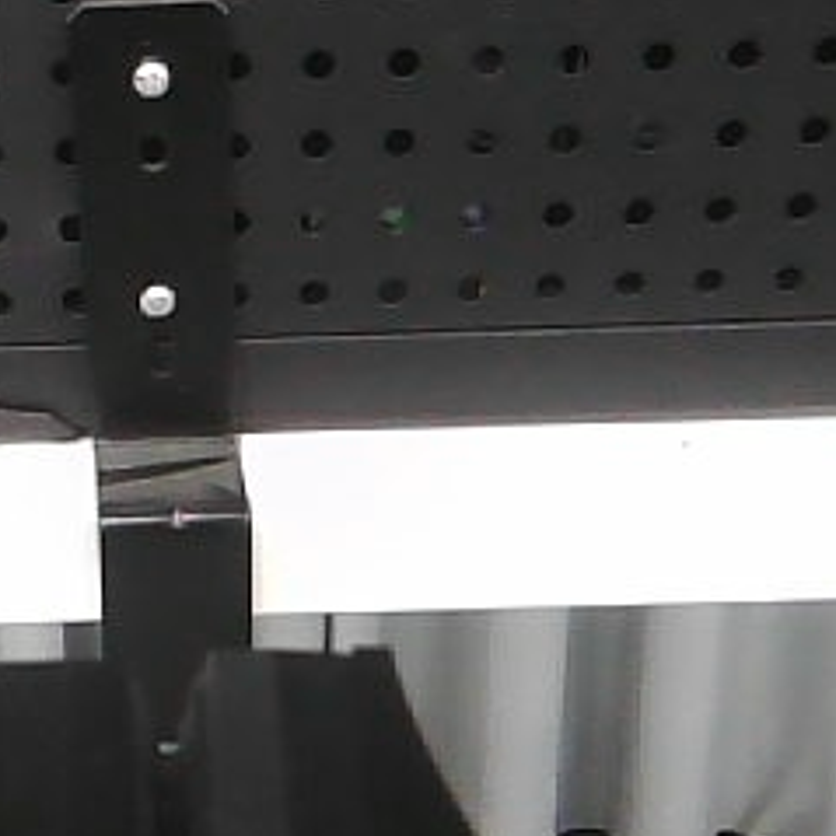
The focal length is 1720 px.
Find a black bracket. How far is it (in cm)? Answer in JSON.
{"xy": [148, 57], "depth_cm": 32.1}
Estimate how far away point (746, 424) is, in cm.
36.5
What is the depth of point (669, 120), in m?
0.332
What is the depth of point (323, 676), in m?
0.109
